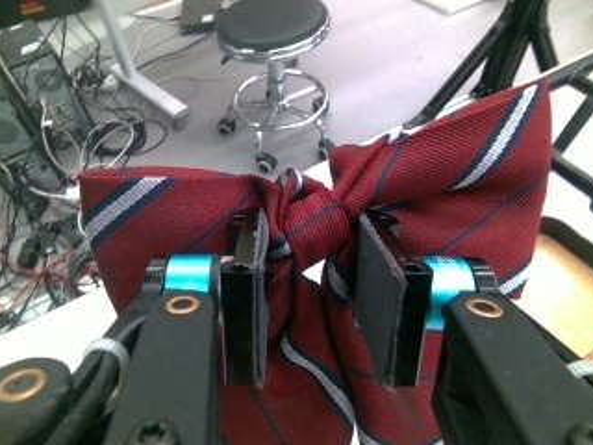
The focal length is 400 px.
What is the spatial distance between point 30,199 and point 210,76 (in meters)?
0.85

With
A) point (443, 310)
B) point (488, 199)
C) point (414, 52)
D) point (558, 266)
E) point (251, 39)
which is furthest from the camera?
point (414, 52)

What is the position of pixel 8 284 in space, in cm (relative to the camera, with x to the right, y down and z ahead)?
(-81.5, 17.6, 107.4)

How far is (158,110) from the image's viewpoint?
5.028 feet

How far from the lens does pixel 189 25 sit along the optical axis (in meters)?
1.89

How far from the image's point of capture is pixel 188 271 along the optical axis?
0.08m

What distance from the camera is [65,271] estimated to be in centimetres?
109.4

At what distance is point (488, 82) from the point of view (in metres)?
1.35

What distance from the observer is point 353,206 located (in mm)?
97

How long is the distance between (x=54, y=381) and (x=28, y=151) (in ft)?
4.48

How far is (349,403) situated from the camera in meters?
0.10

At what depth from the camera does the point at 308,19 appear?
1.06 m

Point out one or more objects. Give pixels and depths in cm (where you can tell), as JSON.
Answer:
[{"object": "tray", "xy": [590, 279], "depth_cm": 31.1}, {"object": "stool", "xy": [271, 28], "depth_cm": 104.1}, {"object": "striped bow tie", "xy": [443, 175]}]

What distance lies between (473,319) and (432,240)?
0.118 feet

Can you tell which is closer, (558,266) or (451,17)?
(558,266)

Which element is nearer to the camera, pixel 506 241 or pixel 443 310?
pixel 443 310

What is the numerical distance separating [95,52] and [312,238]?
2031 mm

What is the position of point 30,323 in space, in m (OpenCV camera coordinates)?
(-0.232, 0.088, 0.333)
